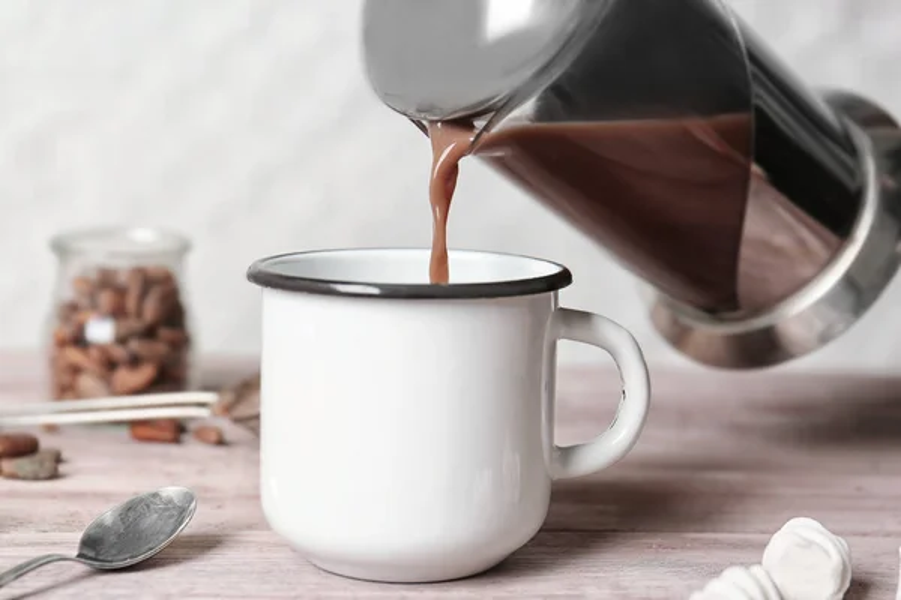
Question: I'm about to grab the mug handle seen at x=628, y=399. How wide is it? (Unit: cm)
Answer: 3.2 cm.

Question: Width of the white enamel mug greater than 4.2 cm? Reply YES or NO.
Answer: YES.

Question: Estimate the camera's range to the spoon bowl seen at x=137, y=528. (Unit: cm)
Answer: 56.8 cm.

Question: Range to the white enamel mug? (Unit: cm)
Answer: 52.3 cm.

